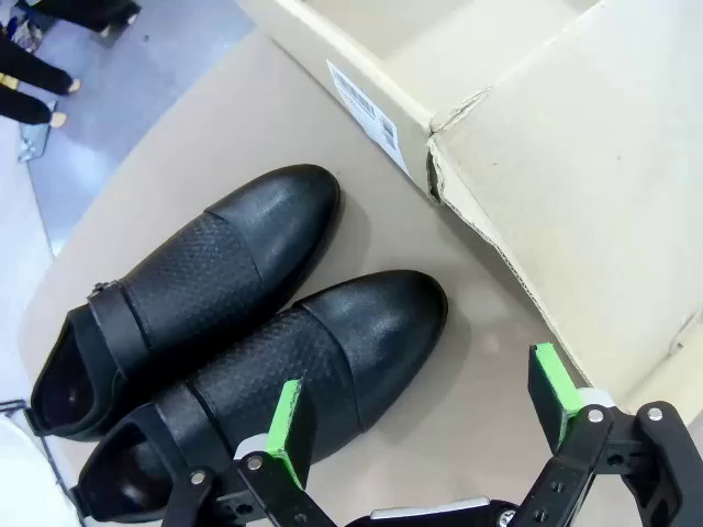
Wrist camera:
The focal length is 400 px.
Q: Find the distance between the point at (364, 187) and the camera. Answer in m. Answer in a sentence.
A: The camera is separated from the point at (364, 187) by 0.260 meters.
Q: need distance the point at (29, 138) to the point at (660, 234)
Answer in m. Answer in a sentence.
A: In the real scene, the point at (29, 138) and the point at (660, 234) are separated by 2.722 meters, point to point.
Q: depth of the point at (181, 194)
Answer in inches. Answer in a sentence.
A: The point at (181, 194) lies at roughly 11.6 inches from the camera.
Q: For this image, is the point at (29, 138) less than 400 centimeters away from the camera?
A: Yes
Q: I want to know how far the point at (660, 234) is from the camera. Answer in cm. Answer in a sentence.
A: The estimated depth of the point at (660, 234) from the camera is 15.7 centimeters.
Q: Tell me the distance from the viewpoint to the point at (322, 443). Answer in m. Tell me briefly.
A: The depth of the point at (322, 443) is 0.214 meters.
